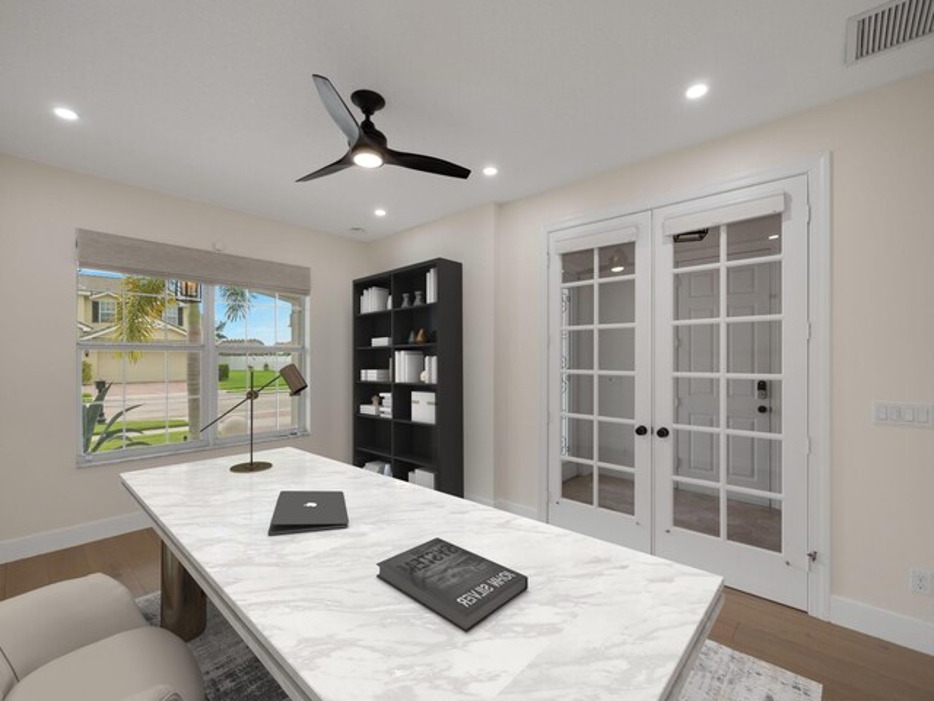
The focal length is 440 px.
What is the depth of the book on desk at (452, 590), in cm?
99.7
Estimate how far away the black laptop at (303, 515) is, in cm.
145.3
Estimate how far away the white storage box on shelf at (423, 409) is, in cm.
388.1
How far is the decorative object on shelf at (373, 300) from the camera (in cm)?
447.3
